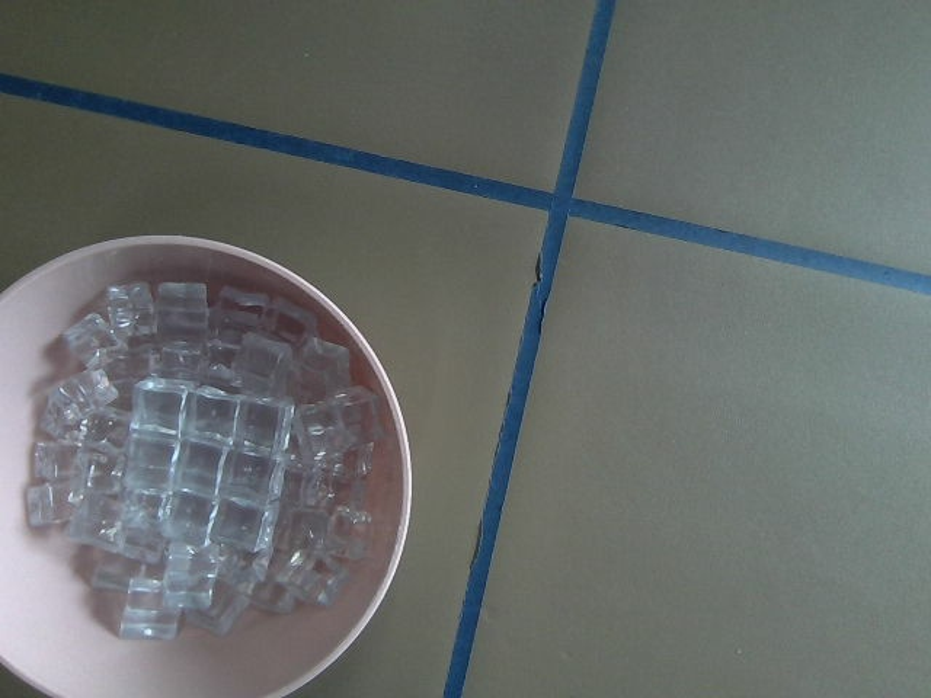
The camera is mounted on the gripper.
**Question:** Which way must the camera pan, right or left, for the matt pink bowl seen at (56, 643) to leave the frame without ever passing the middle?
**Answer:** right

**Question:** Which way should the ice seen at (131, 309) slide to reach the farther side edge of the photo, right or left?
**Answer:** right

**Question:** If this image were displayed mirrored, would the ice show up on the right or left half?
**Answer:** right

